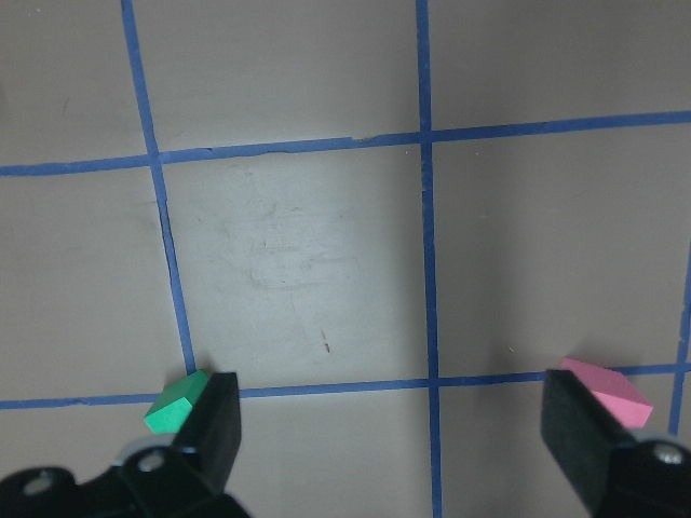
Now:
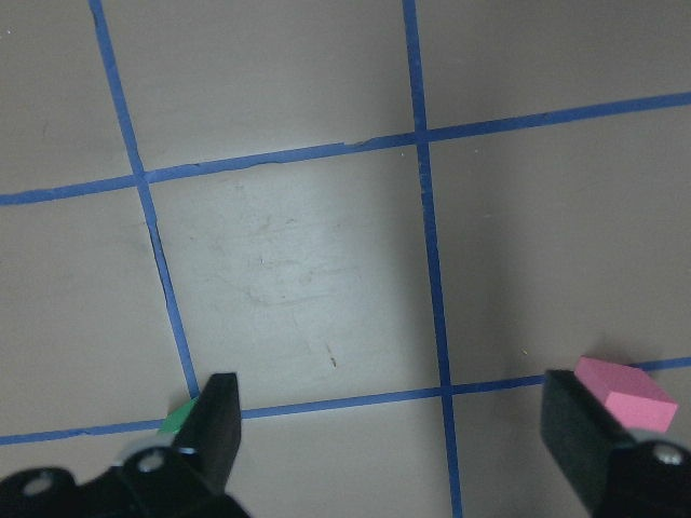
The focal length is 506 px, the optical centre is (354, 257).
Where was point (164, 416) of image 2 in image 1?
[160, 390]
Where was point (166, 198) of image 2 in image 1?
[178, 179]
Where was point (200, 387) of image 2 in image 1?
[197, 368]
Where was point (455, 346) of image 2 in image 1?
[444, 340]
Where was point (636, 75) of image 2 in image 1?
[633, 91]
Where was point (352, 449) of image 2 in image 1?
[339, 433]
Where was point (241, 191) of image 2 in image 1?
[250, 177]
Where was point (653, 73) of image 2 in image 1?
[649, 91]
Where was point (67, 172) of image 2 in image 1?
[84, 147]
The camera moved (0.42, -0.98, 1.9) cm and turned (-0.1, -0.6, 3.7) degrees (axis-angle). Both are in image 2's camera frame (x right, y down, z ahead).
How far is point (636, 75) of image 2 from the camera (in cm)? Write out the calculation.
Match in image 1: (633, 91)
Lens distortion: small
Corrected for the turn = (633, 91) rotated by (0.1, 0.6, -3.7) degrees = (629, 71)
Disparity in x = 629 - 636 = -7 px, too small to triangulate
Depth by eye ≈ 39.9 cm
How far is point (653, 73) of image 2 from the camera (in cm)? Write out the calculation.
Match in image 1: (649, 91)
Lens distortion: small
Corrected for the turn = (649, 91) rotated by (0.1, 0.6, -3.7) degrees = (645, 70)
Disparity in x = 645 - 653 = -8 px, too small to triangulate
Depth by eye ≈ 39.8 cm
